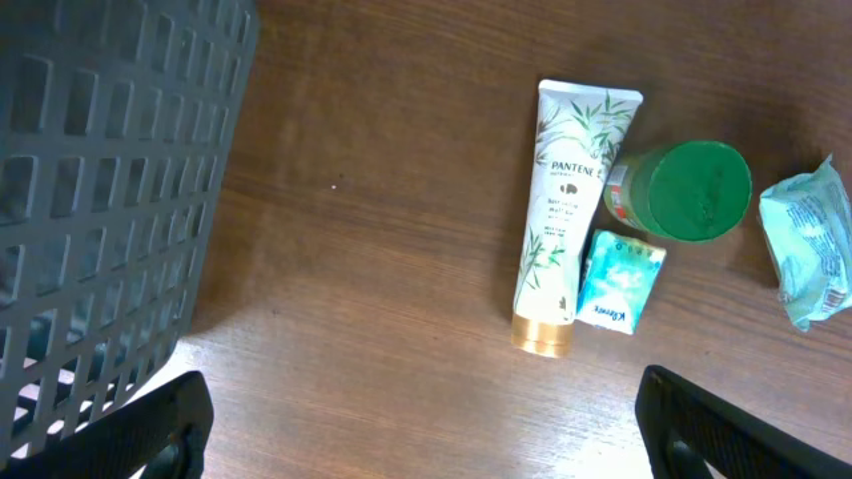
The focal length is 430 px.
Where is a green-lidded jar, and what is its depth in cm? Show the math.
Position in the image: (679, 186)
Edges: (677, 145), (677, 238)
Span in the image = 238 − 145 = 93 px
Real span ≈ 5.9 cm
Depth = focal length × real span / span in the image = 430 × 5.9 / 93 = 27.3 cm
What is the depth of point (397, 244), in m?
0.373
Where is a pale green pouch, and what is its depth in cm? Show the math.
Position in the image: (806, 217)
Edges: (797, 176), (829, 316)
Span in the image = √((829 − 797)² + (316 − 176)²) = 144 px
Real span ≈ 11.1 cm
Depth = focal length × real span / span in the image = 430 × 11.1 / 144 = 33.1 cm
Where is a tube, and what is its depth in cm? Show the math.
Position in the image: (587, 113)
Edges: (557, 356), (591, 86)
Span in the image = √((591 − 557)² + (356 − 86)²) = 272 px
Real span ≈ 21.0 cm
Depth = focal length × real span / span in the image = 430 × 21.0 / 272 = 33.2 cm
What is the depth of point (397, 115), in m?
0.357
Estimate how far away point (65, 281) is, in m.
0.202
